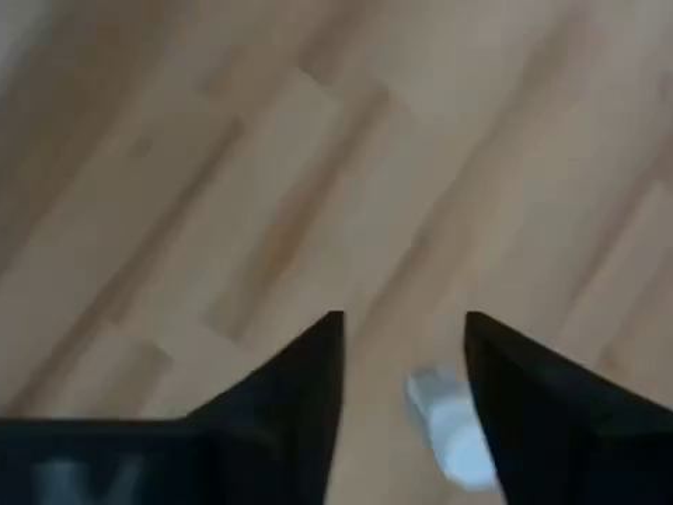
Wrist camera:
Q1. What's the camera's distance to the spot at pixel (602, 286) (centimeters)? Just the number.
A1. 34.4

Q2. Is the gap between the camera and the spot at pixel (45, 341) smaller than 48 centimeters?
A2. Yes

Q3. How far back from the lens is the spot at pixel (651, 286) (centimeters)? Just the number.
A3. 35.0

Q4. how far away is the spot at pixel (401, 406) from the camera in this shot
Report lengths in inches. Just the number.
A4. 13.1

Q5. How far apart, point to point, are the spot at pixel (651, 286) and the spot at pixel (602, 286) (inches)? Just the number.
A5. 1.8

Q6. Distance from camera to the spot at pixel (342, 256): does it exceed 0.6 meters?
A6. No

